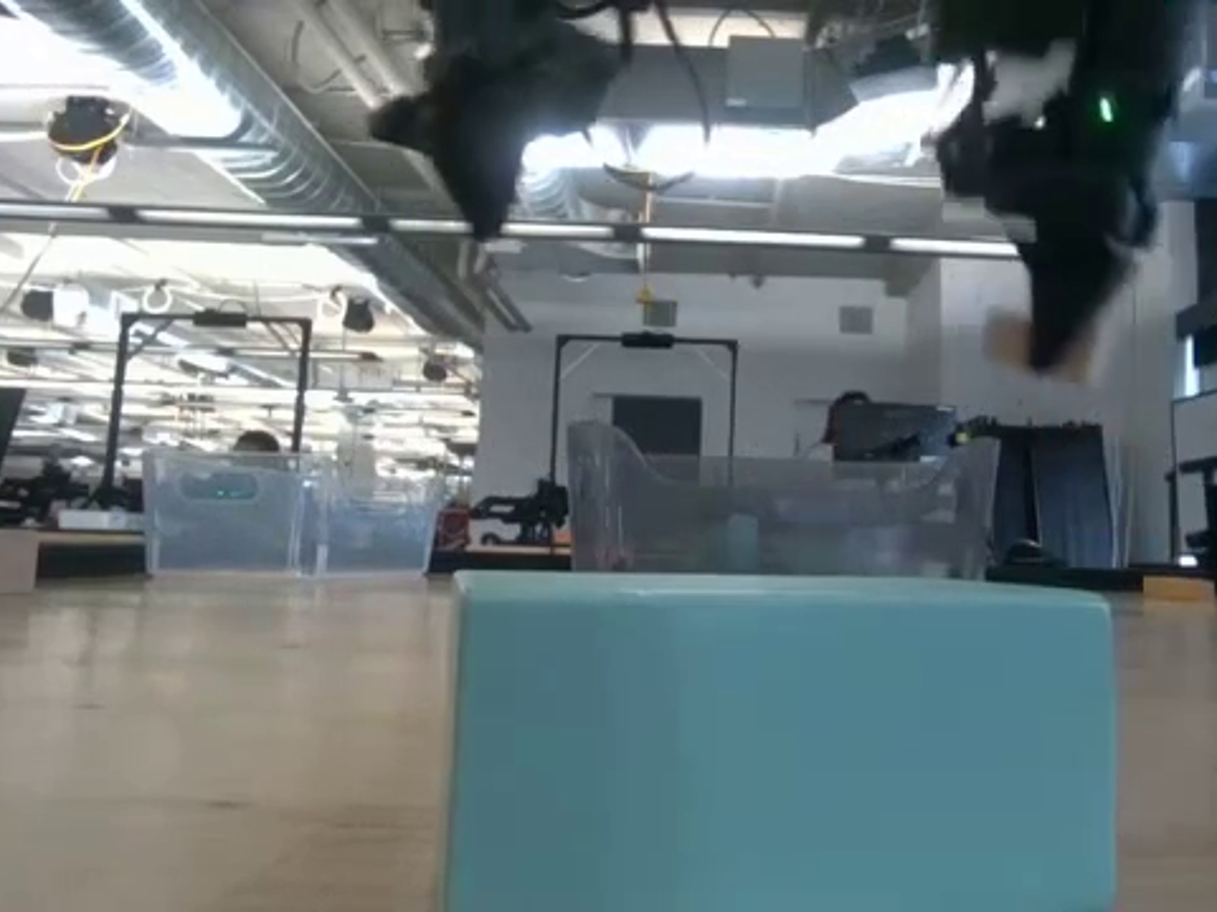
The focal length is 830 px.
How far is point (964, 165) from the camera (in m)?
0.44
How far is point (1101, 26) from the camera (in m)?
0.41
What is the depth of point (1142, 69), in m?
0.40
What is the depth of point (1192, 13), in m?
0.40
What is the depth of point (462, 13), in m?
0.47
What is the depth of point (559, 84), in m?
0.52
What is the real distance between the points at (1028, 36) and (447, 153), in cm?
32.6
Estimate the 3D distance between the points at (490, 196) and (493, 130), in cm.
3.7
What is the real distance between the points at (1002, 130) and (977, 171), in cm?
2.5
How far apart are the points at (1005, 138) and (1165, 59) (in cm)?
7.8
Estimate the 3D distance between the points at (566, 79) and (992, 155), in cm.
26.5
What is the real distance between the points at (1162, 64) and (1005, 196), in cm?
11.1
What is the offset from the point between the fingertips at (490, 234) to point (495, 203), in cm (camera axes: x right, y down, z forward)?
0.6, -1.5, -1.3
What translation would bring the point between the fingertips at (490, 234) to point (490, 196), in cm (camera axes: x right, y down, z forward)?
0.4, -1.8, -1.6
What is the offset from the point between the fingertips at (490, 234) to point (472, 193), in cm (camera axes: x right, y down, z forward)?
-1.1, -2.5, 0.0
